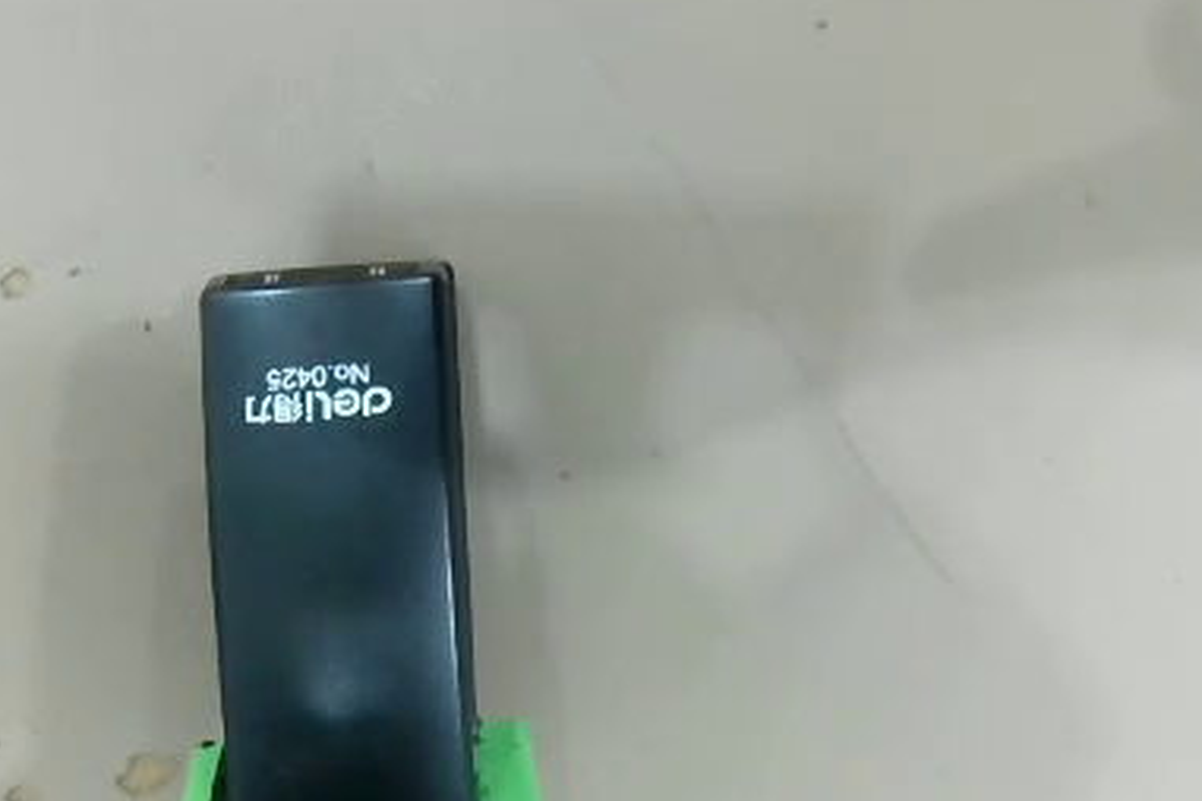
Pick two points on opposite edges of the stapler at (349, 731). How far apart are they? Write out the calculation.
True span ≈ 2.9 cm
Edges: (224, 739), (479, 723)
Span in the image = sqrt((479 - 224)^2 + (739 - 723)^2) = 256 px
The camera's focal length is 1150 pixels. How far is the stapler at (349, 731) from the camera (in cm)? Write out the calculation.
Distance from the camera = focal length * true span / span in the image = 1150 * 2.9 / 256 = 13.0 cm
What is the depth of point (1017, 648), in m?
0.17
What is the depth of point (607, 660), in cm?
17.1
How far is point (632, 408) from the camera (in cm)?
16.2
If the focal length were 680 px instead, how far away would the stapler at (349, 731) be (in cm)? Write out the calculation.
Distance from the camera = focal length * true span / span in the image = 680 * 2.9 / 256 = 7.7 cm
